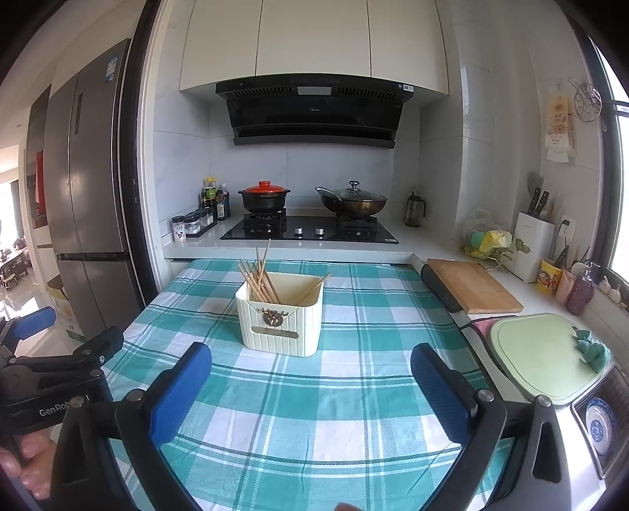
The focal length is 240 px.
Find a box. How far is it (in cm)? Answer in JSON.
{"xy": [289, 329], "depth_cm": 44.8}
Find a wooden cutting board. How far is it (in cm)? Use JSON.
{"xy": [479, 293], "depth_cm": 54.8}
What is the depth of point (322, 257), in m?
0.91
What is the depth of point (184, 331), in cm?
52.4
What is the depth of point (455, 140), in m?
0.82
